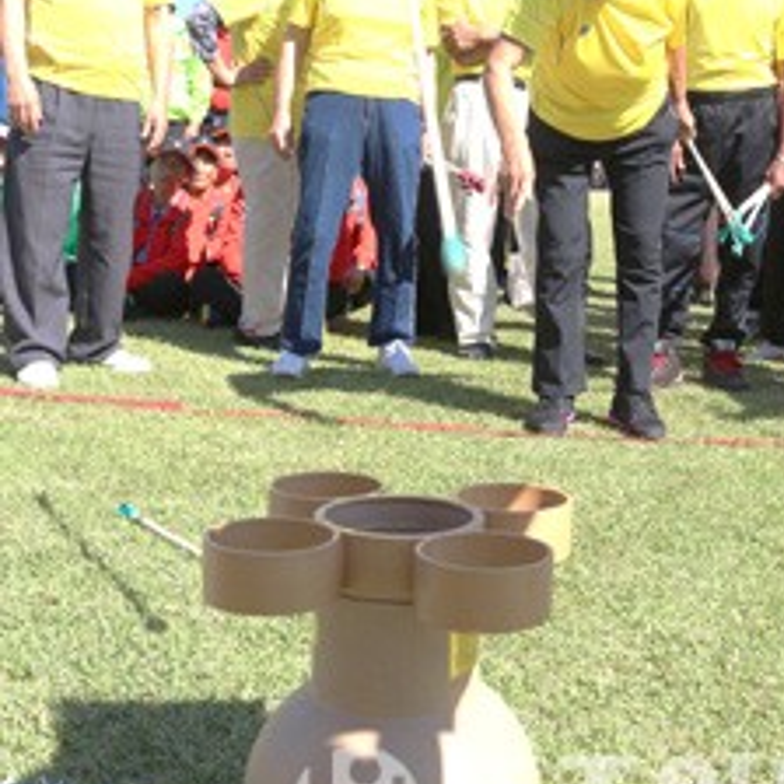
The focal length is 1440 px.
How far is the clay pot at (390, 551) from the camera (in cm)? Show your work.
Endpoints: (318, 520), (478, 520)
Real size ≈ 20.4 cm
Apparent size = 478 - 318 = 160 px
Depth = focal length * real size / apparent size = 1440 * 20.4 / 160 = 183.6 cm
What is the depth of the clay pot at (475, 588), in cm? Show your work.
Endpoints: (414, 582), (553, 582)
Real size ≈ 15.9 cm
Apparent size = 553 - 414 = 139 px
Depth = focal length * real size / apparent size = 1440 * 15.9 / 139 = 164.7 cm
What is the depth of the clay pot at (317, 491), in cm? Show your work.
Endpoints: (268, 491), (378, 491)
Real size ≈ 15.9 cm
Apparent size = 378 - 268 = 110 px
Depth = focal length * real size / apparent size = 1440 * 15.9 / 110 = 208.1 cm
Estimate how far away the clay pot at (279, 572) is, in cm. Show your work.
Endpoints: (200, 564), (339, 564)
Real size ≈ 16.4 cm
Apparent size = 339 - 200 = 139 px
Depth = focal length * real size / apparent size = 1440 * 16.4 / 139 = 169.9 cm
